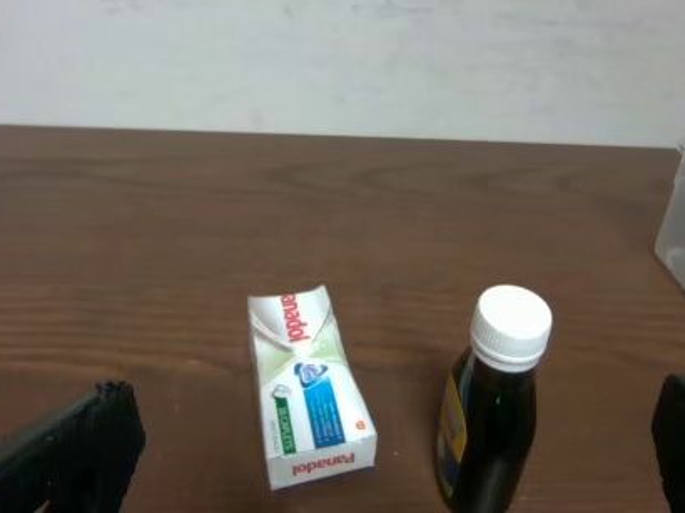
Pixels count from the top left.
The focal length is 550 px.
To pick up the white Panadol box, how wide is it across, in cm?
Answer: 4.6cm.
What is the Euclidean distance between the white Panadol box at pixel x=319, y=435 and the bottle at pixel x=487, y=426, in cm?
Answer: 7.8cm.
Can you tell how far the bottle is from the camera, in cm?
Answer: 22.0cm.
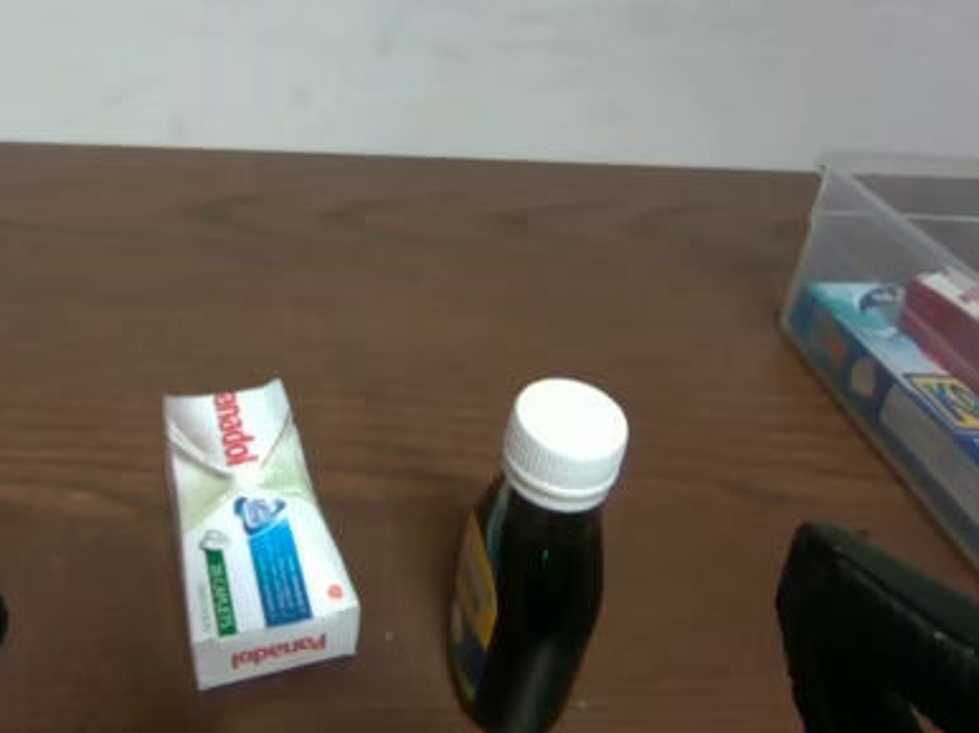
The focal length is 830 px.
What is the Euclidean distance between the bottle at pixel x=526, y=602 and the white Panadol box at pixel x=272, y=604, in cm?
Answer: 7.7cm.
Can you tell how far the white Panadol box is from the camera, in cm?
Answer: 24.8cm.
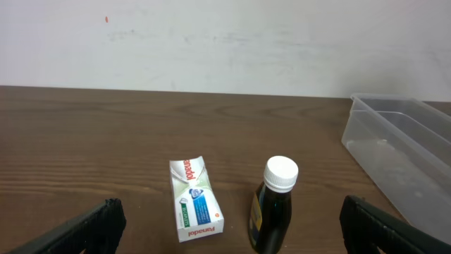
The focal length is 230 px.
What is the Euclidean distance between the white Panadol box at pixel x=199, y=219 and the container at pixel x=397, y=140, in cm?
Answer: 28.5cm.
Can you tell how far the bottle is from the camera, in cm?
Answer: 22.1cm.
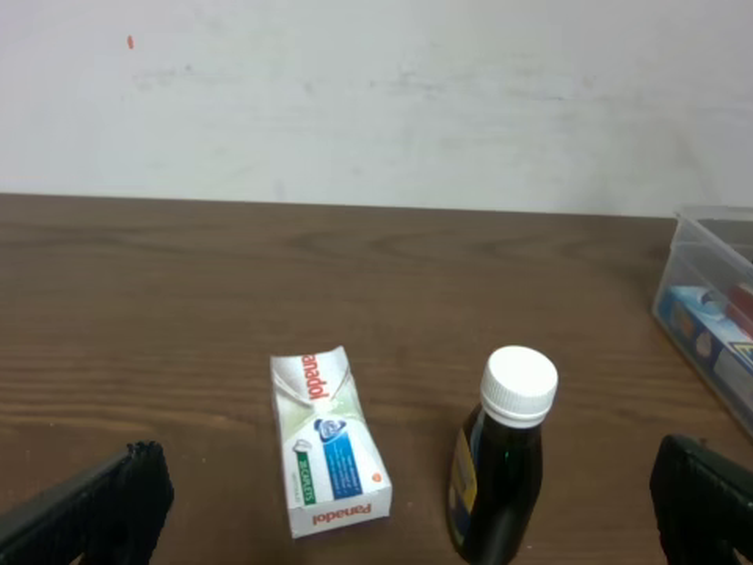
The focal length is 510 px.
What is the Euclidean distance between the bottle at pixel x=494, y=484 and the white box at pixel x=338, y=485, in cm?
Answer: 7.7cm.
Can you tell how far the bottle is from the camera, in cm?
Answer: 22.0cm.
